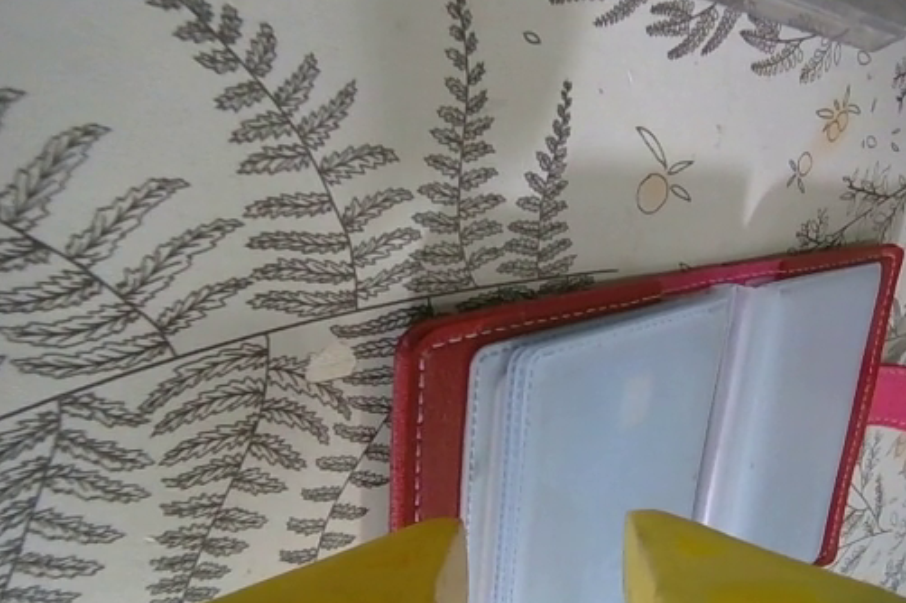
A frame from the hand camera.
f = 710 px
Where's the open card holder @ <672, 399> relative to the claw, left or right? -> Right
